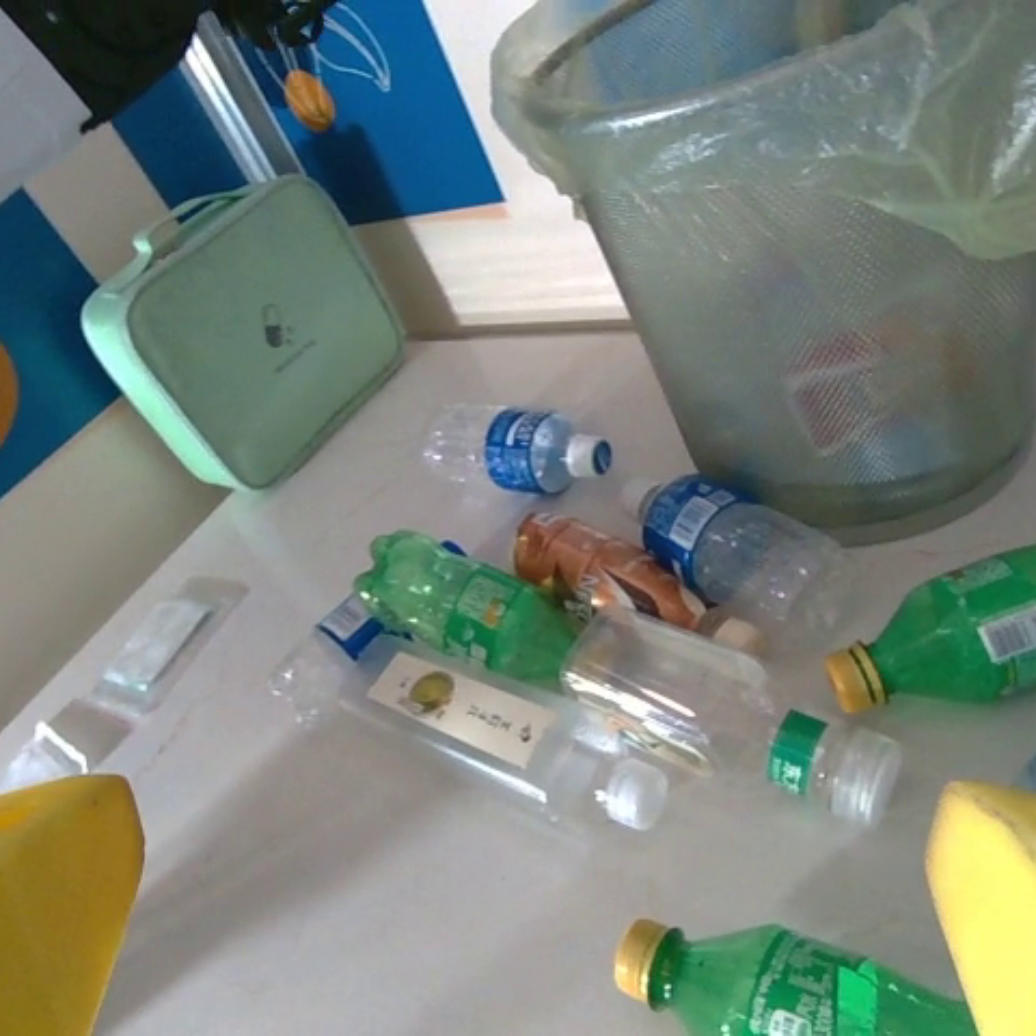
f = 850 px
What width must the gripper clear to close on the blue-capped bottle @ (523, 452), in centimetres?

roughly 6.3 centimetres

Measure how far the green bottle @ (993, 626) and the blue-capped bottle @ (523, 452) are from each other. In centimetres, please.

Roughly 33.7 centimetres in a straight line.

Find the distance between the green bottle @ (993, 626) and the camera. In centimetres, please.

Looks like 37.2 centimetres.

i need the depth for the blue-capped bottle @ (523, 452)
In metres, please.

Looks like 0.620 metres.

